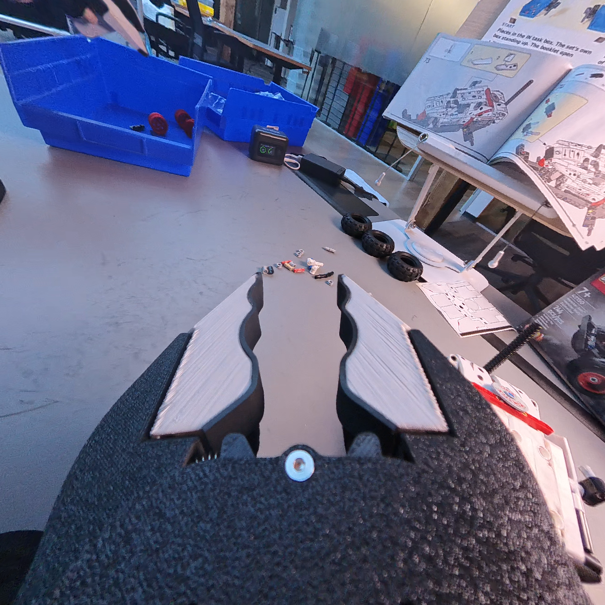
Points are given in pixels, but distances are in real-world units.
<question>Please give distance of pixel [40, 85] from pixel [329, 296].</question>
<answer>It's about 48.5 cm.</answer>
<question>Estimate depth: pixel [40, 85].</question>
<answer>Roughly 34.5 cm from the viewpoint.</answer>
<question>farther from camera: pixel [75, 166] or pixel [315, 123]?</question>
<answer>Pixel [315, 123], by depth.</answer>
